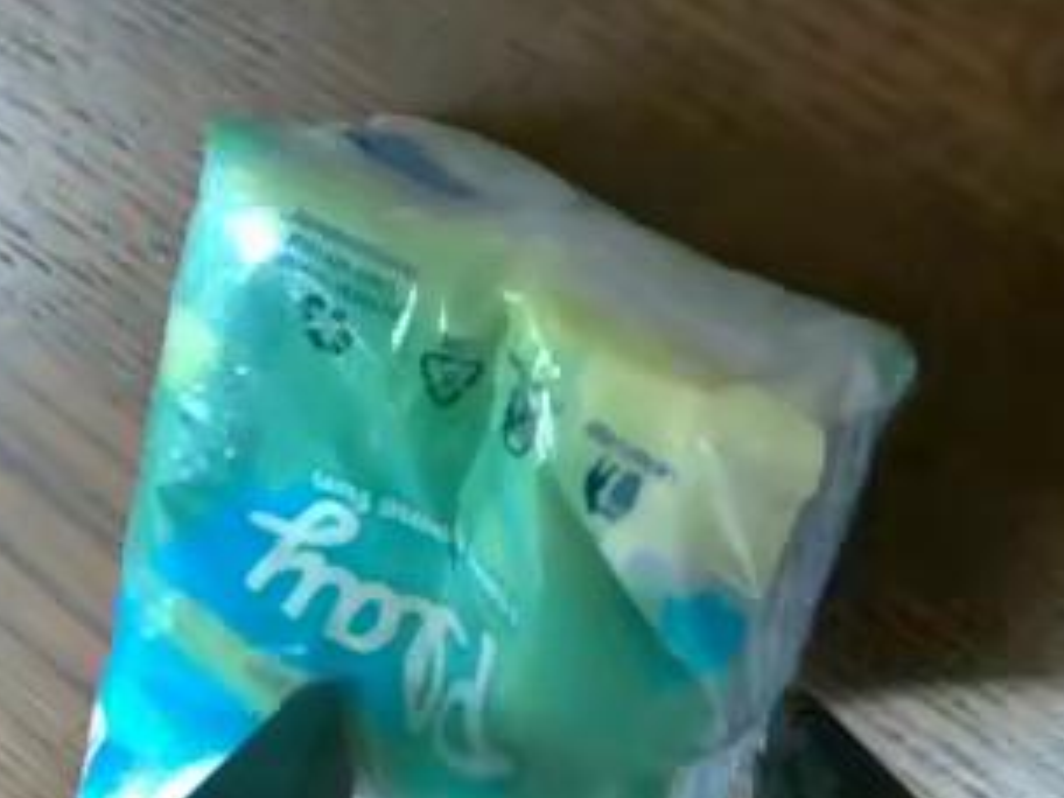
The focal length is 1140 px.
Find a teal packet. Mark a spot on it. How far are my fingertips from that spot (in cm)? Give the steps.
Where the fingertips would meet: at (547, 745), depth ≈ 9.5 cm
Teal packet: at (488, 509), depth ≈ 7.9 cm
Ahead = object depth - fingertip depth = 7.9 - 9.5 = -1.6 cm
Right of the fingertips ≈ -0.4 cm
Down from the fingertips ≈ -2.2 cm
Distance = √(ahead² + right² + down²) = √((-1.6)² + (-0.4)² + (-2.2)²) = 2.7 cm
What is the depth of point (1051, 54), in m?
0.087
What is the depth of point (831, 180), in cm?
9.5
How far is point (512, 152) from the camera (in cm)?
10.3
